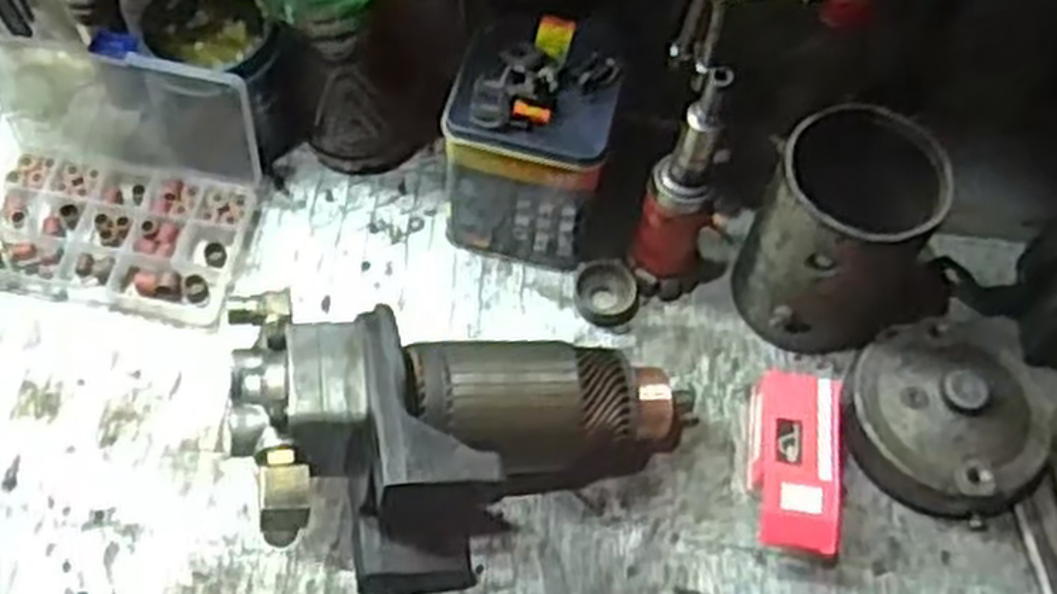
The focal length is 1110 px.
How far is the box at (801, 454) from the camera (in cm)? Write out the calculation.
Opposite edges: (798, 372), (797, 554)
Physical span ≈ 10.3 cm
Span in the image = √((798 − 797)² + (554 − 372)²) = 182 px
Distance from the camera = focal length × physical span ÷ span in the image = 1110 × 10.3 ÷ 182 = 62.8 cm
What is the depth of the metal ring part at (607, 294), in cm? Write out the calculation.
Opposite edges: (607, 259), (607, 329)
Physical span ≈ 4.4 cm
Span in the image = 329 − 259 = 70 px
Distance from the camera = focal length × physical span ÷ span in the image = 1110 × 4.4 ÷ 70 = 69.8 cm
